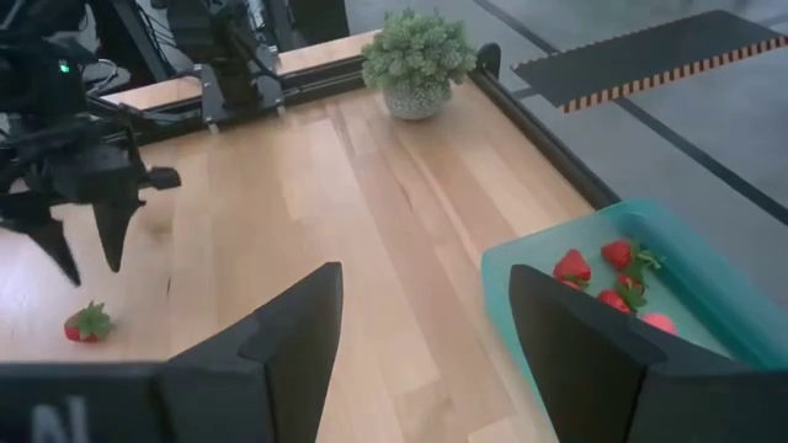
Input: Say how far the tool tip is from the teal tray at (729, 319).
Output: 14.2 inches
